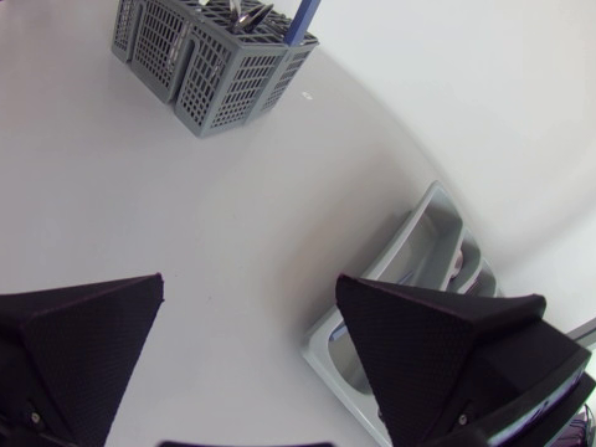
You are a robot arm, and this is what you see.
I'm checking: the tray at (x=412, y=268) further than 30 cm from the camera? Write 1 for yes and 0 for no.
1
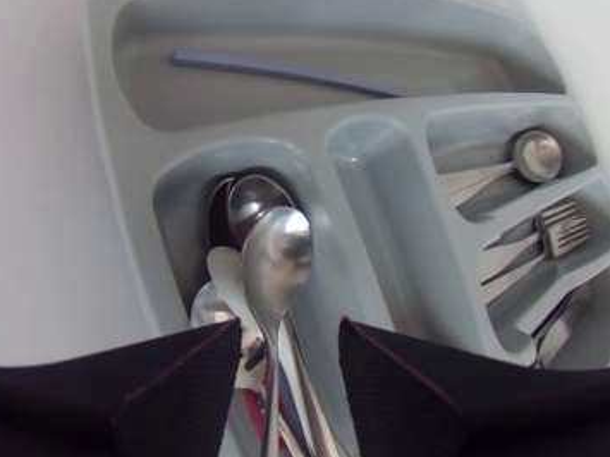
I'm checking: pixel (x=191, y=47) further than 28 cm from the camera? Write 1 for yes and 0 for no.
0
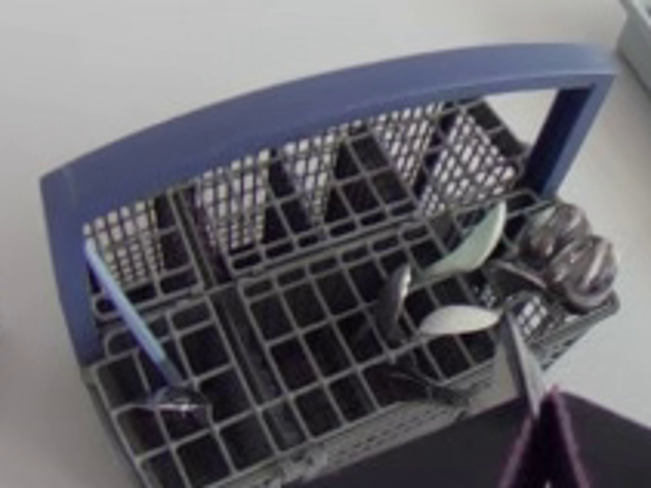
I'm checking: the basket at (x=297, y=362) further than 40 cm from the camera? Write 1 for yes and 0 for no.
0
